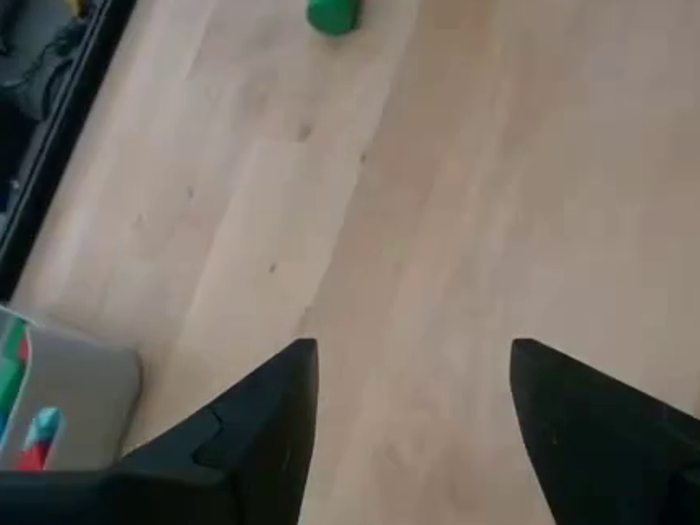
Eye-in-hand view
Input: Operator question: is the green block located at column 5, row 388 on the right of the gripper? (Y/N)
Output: N.
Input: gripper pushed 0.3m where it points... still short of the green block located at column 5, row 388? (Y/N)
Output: N.
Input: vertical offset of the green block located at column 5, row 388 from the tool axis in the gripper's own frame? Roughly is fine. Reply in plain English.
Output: The gripper's vertical error to the green block located at column 5, row 388, expressed in its own frame, is 0.15m down.
